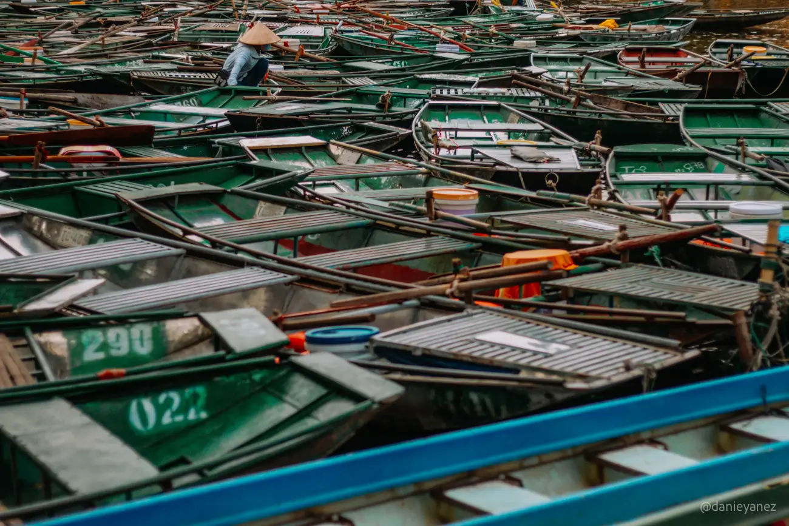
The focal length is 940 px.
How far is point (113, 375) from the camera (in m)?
5.164
